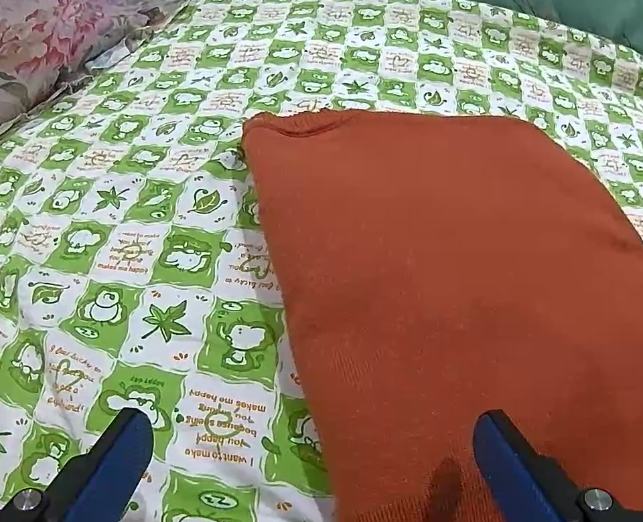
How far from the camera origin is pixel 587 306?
16.8cm

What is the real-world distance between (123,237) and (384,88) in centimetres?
28.2

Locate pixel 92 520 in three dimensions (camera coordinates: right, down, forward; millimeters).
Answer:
(-51, 56, 68)

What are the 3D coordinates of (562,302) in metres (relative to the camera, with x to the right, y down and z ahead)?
(0.112, 0.017, 0.169)

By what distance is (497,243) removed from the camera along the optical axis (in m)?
0.194

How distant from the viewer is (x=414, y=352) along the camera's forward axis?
0.156 meters

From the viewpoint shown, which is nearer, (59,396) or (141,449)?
(141,449)

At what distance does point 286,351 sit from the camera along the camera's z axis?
19.3 centimetres

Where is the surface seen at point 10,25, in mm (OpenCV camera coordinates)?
(-347, -280, 313)

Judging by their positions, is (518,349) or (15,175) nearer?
(518,349)

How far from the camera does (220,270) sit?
0.737 ft

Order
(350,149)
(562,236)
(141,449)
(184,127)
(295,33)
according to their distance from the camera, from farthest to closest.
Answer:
(295,33), (184,127), (350,149), (562,236), (141,449)

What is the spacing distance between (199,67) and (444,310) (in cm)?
38.2

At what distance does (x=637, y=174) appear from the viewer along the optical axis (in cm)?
32.8

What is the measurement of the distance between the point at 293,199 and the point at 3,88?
1.247 ft

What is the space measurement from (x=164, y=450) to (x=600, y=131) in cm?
49.0

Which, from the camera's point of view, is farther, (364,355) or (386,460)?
(364,355)

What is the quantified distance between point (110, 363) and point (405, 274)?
0.147m

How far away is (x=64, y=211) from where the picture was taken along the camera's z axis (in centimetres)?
26.0

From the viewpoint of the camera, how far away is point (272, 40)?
417mm

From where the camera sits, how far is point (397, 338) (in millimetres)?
160

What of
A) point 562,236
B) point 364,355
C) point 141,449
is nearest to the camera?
point 141,449

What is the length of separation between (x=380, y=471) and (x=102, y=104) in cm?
41.6
